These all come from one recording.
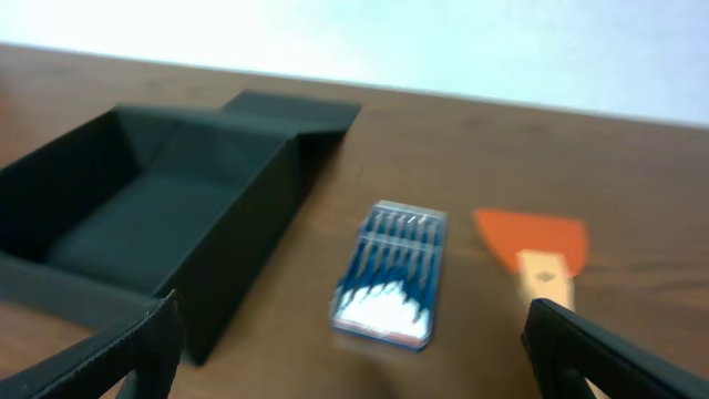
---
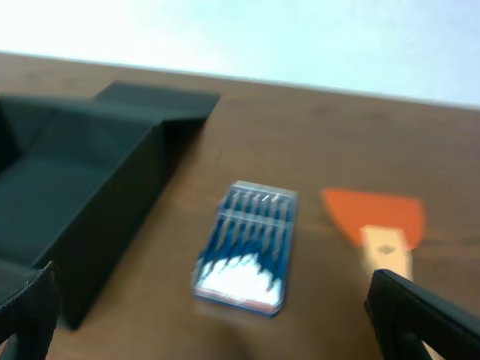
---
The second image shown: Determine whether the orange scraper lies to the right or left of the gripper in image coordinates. Right
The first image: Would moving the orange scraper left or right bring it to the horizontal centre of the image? Left
